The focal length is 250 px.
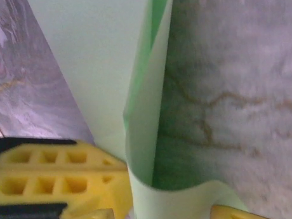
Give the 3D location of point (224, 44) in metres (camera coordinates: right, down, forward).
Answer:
(0.022, -0.018, 0.068)

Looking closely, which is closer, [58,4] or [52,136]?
[58,4]

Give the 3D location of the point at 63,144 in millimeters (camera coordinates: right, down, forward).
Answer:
(-42, 19, 130)

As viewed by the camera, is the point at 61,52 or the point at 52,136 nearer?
the point at 61,52

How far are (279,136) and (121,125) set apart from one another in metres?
0.073

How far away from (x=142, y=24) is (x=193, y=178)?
5.9cm

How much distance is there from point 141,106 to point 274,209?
0.052 metres

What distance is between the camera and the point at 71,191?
111 millimetres

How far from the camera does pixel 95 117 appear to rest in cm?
13.4

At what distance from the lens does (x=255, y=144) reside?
70 millimetres

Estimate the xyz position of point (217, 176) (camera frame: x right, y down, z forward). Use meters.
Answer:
(0.025, 0.024, 0.085)

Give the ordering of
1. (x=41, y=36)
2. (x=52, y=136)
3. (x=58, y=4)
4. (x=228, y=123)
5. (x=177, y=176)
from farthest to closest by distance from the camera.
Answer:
(x=52, y=136) → (x=41, y=36) → (x=58, y=4) → (x=177, y=176) → (x=228, y=123)

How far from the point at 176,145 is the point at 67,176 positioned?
0.165 ft

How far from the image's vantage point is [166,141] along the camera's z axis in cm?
9.9

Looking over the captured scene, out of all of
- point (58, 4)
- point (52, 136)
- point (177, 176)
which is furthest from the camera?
point (52, 136)

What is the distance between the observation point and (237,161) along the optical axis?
0.250ft

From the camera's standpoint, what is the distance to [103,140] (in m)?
0.136

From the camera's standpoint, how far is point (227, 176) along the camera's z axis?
8.1 centimetres

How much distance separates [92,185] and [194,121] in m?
0.054

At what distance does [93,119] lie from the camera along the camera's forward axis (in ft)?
0.449

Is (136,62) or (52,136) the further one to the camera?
(52,136)

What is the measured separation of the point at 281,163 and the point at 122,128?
0.232 feet

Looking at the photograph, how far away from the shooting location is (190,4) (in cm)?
7.2
